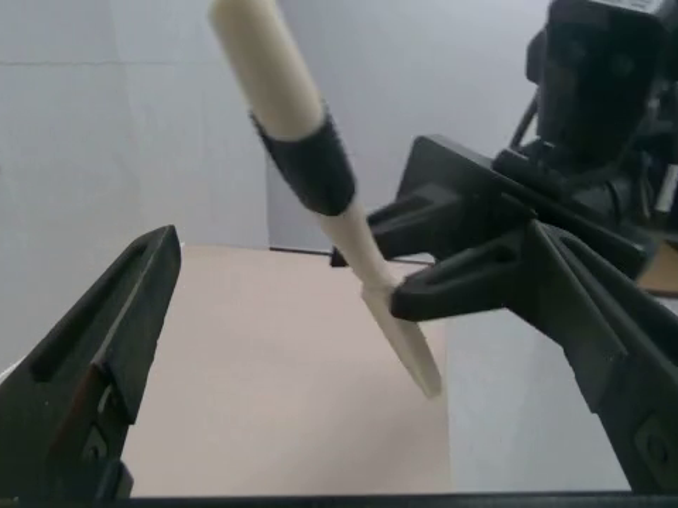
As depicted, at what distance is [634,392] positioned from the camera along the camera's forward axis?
0.085 m

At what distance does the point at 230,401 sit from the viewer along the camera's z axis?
60.2 centimetres

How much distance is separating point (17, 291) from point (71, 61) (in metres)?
0.344

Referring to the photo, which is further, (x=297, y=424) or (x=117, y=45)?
(x=117, y=45)

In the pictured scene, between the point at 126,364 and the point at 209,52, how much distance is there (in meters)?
1.159

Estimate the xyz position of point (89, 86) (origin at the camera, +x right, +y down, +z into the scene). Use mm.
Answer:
(-391, -262, 704)

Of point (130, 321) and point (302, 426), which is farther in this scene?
point (302, 426)

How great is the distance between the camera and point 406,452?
524 millimetres

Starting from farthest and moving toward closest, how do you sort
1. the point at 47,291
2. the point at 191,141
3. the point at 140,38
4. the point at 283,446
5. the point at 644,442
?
the point at 191,141, the point at 140,38, the point at 47,291, the point at 283,446, the point at 644,442

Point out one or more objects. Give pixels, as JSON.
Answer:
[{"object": "handle", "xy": [298, 127]}]

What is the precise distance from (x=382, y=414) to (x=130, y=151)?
63.5cm

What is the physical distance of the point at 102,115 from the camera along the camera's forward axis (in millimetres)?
741

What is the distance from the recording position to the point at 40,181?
62.8cm

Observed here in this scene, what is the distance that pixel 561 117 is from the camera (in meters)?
0.213

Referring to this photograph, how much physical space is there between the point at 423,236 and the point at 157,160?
0.838 m

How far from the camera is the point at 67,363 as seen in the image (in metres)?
0.078

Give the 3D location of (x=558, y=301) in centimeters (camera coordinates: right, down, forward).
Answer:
(5.2, 1.1, 11.1)

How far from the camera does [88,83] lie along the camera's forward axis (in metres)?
0.700
